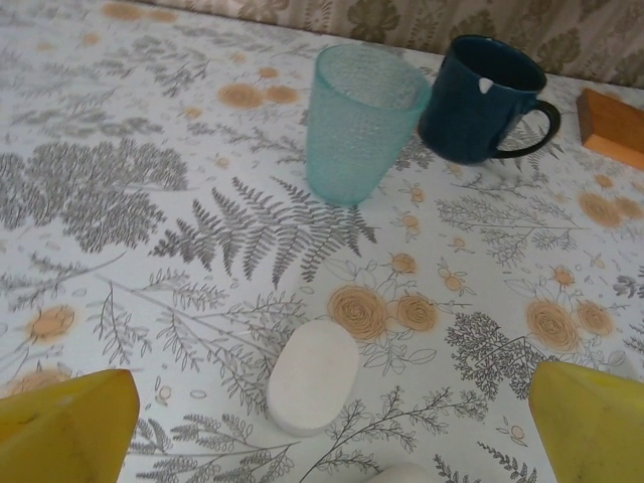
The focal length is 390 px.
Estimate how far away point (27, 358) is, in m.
0.20
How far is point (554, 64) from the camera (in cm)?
57.5
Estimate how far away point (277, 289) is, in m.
0.25
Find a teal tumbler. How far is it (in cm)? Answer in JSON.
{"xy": [369, 110], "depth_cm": 22.9}
